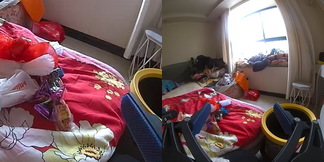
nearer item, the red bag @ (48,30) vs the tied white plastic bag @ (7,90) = The tied white plastic bag
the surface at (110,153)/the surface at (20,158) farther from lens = The surface at (110,153)
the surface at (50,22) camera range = 1.67m
